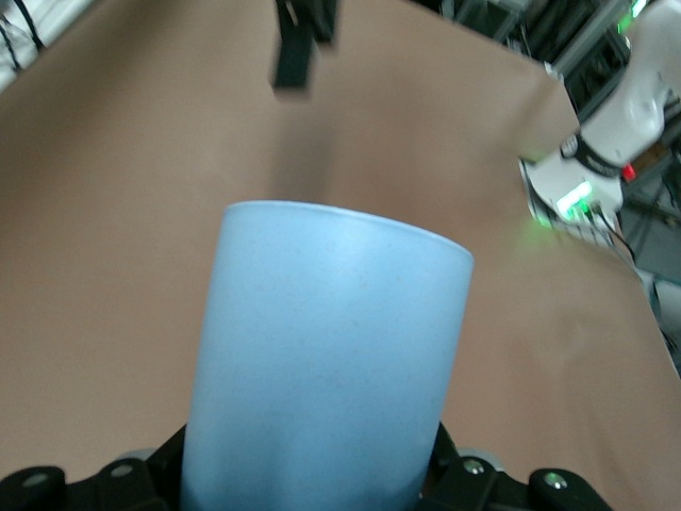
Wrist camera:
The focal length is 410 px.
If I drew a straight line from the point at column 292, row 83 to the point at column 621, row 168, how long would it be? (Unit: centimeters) It comes to 74.8 cm.
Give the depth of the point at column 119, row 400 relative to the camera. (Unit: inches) It's roughly 16.6 in from the lens.
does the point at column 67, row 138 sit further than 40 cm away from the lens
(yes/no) Yes.
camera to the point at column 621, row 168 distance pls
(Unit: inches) Maybe 32.6 in.
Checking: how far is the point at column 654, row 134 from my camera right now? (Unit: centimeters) About 74.7 cm.
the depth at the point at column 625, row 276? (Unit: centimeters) Looks like 86.6 cm.
